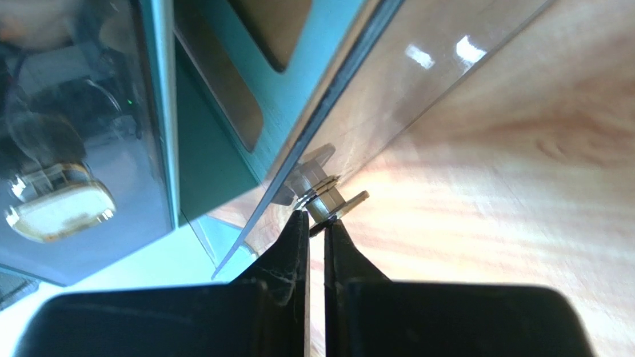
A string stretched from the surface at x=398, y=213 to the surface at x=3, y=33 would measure 0.159 m.
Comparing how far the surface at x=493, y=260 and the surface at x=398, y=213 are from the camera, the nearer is the surface at x=493, y=260.
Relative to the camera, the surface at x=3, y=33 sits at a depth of 0.085 m.
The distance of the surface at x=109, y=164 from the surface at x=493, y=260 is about 0.162 m.
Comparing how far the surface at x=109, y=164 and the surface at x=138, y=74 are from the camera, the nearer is the surface at x=138, y=74.
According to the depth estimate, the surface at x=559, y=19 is 0.092 m from the camera.
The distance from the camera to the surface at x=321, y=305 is 0.103 m.
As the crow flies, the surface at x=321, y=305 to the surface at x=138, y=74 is 0.091 m.
